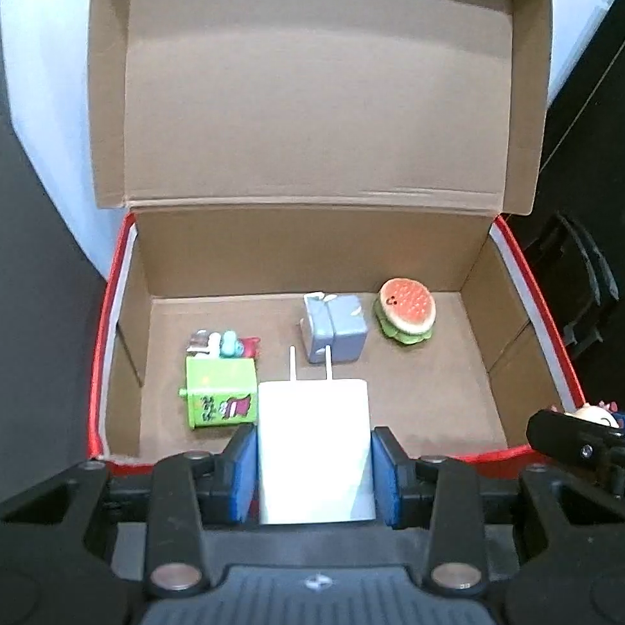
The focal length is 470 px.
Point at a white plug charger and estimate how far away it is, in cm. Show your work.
Pixel: (314, 446)
Endpoints: (311, 379), (317, 522)
Span in the image = √((317 − 311)² + (522 − 379)²) = 143 px
Physical span ≈ 4.6 cm
Distance from the camera = focal length × physical span / span in the image = 470 × 4.6 / 143 = 15.1 cm
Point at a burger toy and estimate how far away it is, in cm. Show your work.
Pixel: (406, 311)
Endpoints: (404, 278), (404, 344)
Span in the image = 344 − 278 = 66 px
Physical span ≈ 6.2 cm
Distance from the camera = focal length × physical span / span in the image = 470 × 6.2 / 66 = 44.2 cm
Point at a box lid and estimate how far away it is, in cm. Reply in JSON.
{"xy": [322, 87], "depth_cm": 32.7}
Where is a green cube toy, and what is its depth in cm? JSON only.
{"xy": [220, 398], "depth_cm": 32.7}
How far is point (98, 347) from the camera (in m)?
0.266
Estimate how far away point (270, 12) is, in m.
0.297
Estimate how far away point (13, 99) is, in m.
0.339
